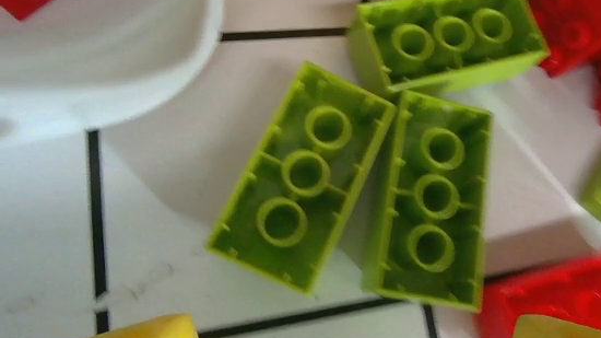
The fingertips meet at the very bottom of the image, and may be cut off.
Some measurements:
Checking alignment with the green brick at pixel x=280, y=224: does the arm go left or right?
Left
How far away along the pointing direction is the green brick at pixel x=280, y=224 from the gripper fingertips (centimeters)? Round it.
About 4 cm
